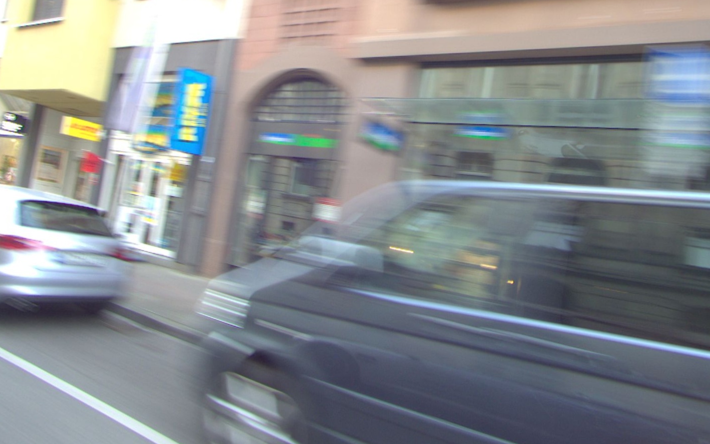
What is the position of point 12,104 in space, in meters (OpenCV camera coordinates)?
(-11.66, -3.85, 16.43)

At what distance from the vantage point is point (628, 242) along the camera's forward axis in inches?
86.7

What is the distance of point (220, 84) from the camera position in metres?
9.98

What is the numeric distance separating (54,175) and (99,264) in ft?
37.0

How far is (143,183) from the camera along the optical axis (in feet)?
37.6

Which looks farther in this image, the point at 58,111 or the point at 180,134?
the point at 58,111

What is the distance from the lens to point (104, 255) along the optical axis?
5739 millimetres

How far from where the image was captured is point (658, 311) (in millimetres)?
2077

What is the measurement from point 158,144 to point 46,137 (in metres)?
5.85

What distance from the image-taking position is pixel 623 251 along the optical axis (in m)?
2.19

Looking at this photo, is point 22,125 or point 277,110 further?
point 22,125

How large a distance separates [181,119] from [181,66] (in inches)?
39.3

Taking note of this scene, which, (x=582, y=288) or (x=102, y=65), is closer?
(x=582, y=288)

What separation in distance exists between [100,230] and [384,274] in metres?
4.22

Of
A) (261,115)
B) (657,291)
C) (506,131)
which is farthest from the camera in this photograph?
(261,115)

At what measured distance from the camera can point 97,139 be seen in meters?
12.0

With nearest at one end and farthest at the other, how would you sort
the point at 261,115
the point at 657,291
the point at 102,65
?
the point at 657,291 → the point at 261,115 → the point at 102,65

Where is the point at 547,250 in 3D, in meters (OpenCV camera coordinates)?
(0.92, 0.13, 2.38)

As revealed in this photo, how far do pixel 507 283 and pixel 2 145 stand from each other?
1905 cm

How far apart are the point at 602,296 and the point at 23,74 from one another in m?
14.5

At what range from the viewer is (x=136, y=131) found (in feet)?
25.8

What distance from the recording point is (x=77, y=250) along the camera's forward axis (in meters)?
5.43

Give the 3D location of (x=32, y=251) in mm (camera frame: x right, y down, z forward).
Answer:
(-3357, 291, 5074)
